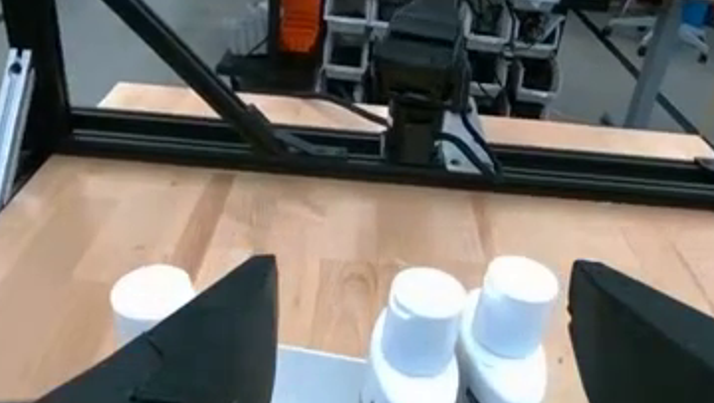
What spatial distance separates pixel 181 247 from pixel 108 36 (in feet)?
9.13

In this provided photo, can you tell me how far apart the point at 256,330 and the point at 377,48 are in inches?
21.03

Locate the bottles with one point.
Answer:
(457,340)

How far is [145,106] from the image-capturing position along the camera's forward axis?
2.398ft

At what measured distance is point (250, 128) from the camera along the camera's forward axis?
2.048ft

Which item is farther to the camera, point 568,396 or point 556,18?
point 556,18

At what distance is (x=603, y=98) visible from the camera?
3082 millimetres

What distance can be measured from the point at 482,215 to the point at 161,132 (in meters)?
0.34

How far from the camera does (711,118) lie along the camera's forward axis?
2.97 metres

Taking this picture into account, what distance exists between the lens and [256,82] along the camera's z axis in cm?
267.9

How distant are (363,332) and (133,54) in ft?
8.77

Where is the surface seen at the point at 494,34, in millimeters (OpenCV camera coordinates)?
(501, -605, 2302)

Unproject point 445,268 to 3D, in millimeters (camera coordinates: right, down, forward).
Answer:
(74, 56, 543)

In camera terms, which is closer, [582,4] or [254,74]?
[254,74]

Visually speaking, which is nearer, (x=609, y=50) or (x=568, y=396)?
(x=568, y=396)

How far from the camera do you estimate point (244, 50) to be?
281.2cm

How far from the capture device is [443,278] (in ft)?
0.78

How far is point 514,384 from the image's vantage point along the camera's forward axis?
0.24 m
